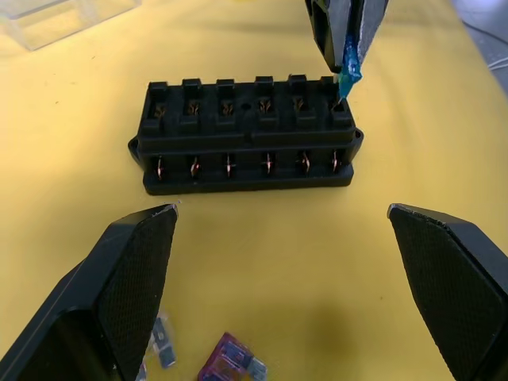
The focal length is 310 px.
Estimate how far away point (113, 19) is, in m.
0.233
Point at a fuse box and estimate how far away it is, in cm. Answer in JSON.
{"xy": [246, 136], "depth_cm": 12.9}
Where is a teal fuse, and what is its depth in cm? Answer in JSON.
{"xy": [347, 75], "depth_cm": 11.0}
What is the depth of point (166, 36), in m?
0.220
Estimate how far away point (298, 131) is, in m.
0.127
